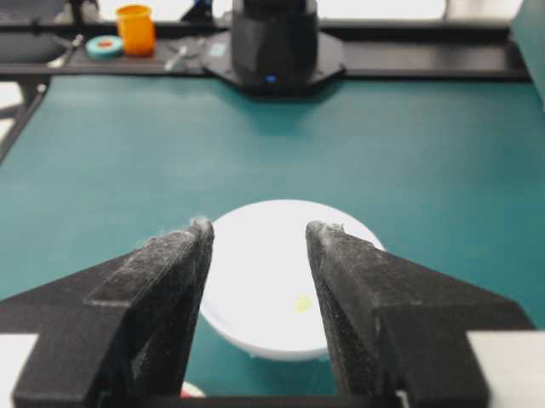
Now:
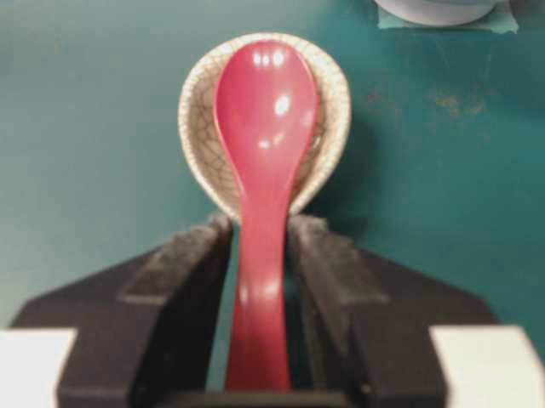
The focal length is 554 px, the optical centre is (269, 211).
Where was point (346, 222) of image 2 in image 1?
out of view
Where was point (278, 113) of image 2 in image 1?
out of view
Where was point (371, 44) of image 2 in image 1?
[243, 368]
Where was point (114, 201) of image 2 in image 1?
out of view
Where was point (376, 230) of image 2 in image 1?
out of view
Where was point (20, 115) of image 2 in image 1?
out of view
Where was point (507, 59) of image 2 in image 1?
[324, 381]
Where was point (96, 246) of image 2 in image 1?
out of view
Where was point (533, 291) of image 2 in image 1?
out of view
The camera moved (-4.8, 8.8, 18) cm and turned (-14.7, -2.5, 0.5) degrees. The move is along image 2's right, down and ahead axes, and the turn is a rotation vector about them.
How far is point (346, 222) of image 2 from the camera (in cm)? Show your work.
In image 1: out of view, so can't triangulate
Estimated depth ≈ 20.5 cm
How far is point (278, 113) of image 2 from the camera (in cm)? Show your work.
In image 1: out of view, so can't triangulate
Estimated depth ≈ 20.7 cm
